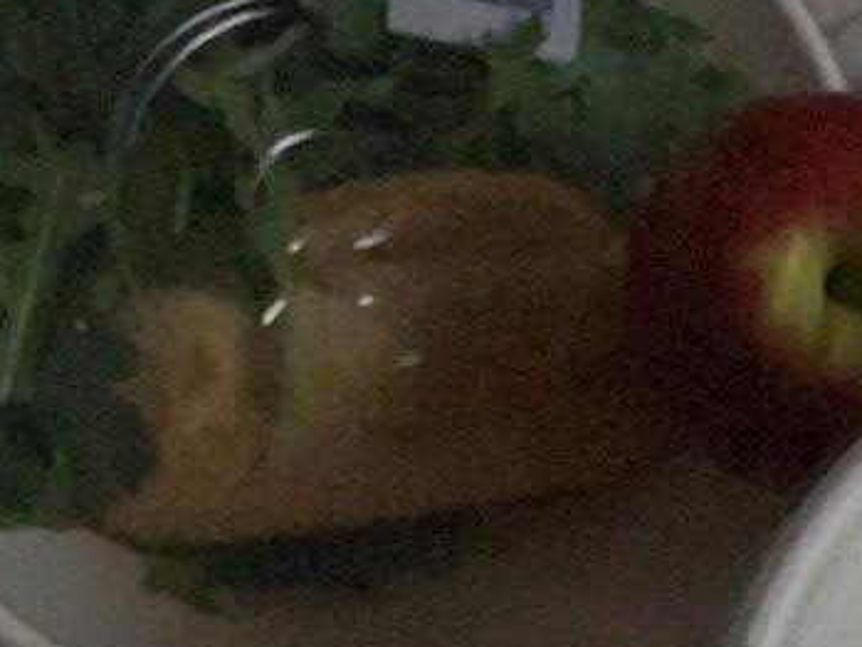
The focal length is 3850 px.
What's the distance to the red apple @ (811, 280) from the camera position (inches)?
28.4
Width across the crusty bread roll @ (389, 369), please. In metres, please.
0.067
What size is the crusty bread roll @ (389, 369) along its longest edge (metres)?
0.113
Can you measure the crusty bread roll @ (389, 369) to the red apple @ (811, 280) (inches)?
3.7
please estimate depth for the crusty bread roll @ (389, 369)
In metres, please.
0.768
